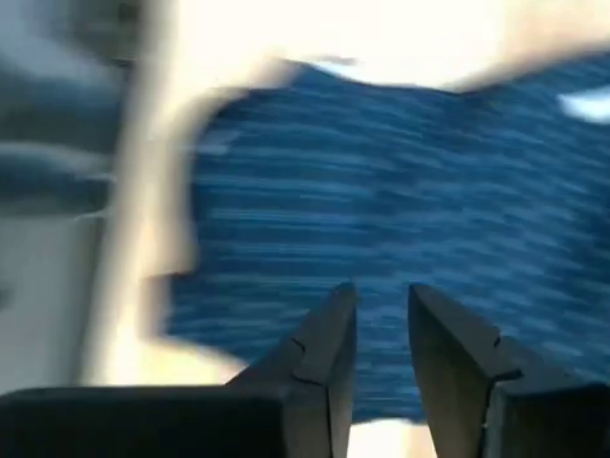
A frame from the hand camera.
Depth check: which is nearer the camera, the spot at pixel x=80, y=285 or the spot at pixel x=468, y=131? The spot at pixel x=468, y=131.
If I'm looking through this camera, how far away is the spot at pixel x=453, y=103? Looks like 22.5 cm.
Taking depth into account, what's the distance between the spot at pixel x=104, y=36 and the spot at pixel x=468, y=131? That's roughly 20.9 cm.
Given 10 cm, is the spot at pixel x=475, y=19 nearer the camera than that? no
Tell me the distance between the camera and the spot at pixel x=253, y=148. It's about 24.9 cm away.
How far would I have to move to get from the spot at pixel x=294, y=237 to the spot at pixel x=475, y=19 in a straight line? Just about 16.3 cm.
